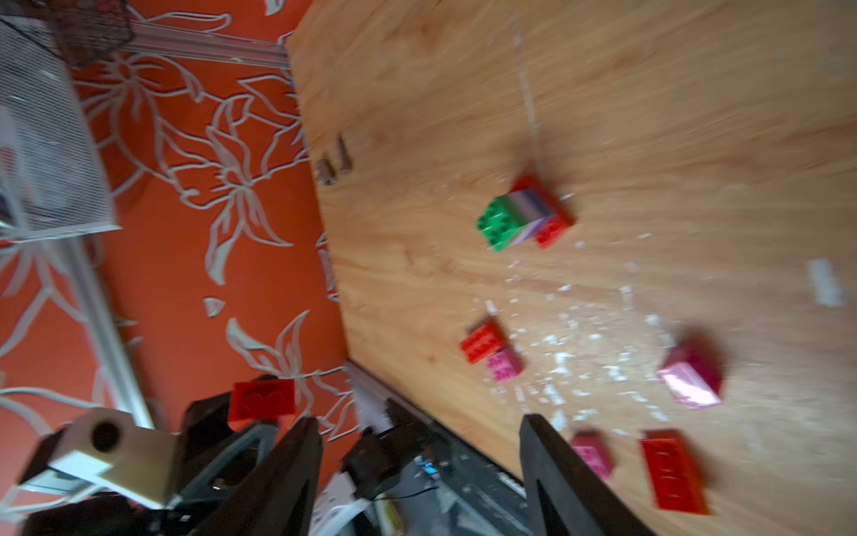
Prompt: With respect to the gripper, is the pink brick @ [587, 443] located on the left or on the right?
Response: Right

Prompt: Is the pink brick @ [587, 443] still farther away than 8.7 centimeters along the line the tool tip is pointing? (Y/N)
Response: Y

